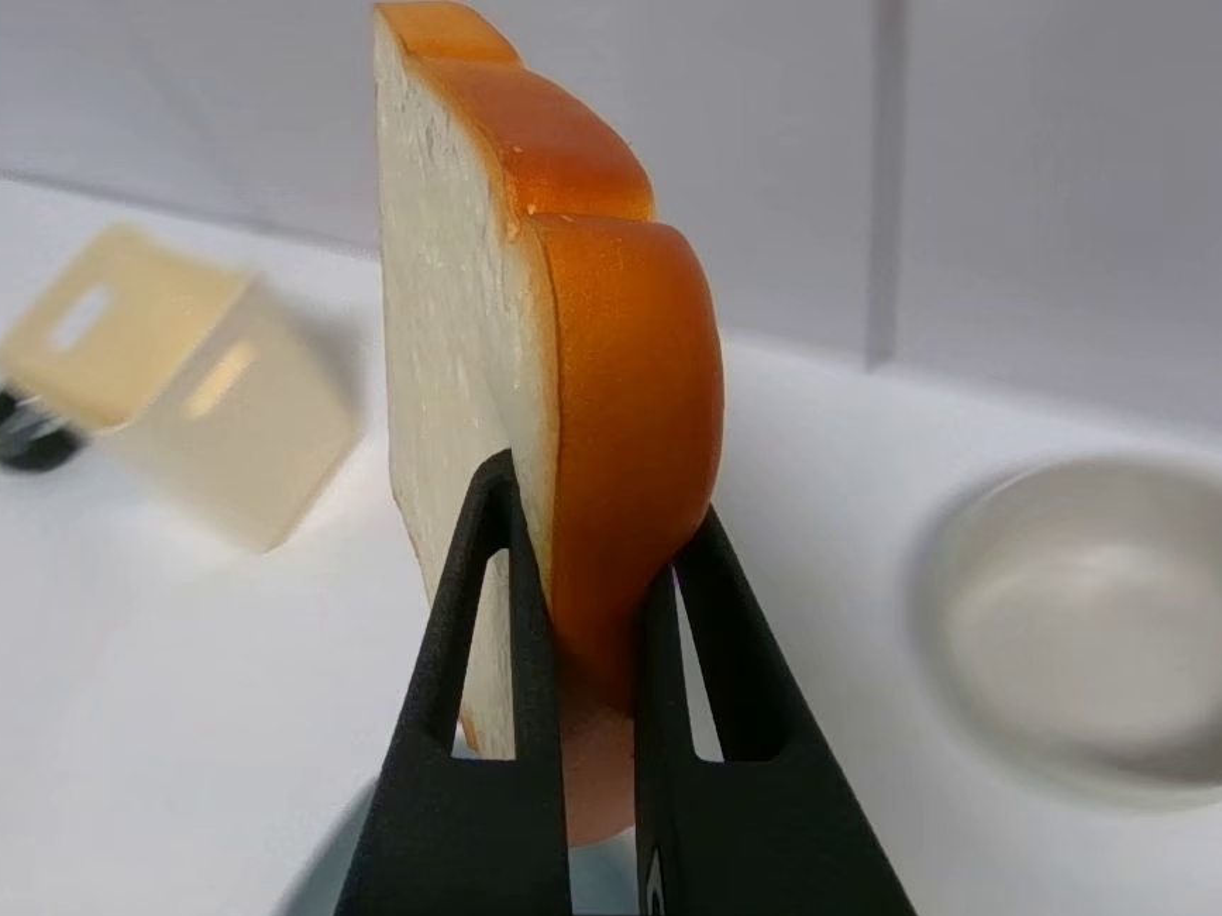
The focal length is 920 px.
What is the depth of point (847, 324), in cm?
41.7
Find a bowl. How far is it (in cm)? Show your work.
Position in the image: (1136, 634)
Edges: (1077, 783), (1201, 474)
Apparent size = √((1201 - 1077)² + (783 - 474)²) = 333 px
Actual size ≈ 11.4 cm
Depth = focal length · actual size / apparent size = 920 · 11.4 / 333 = 31.5 cm
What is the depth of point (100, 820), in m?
0.426
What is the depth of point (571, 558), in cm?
10.4
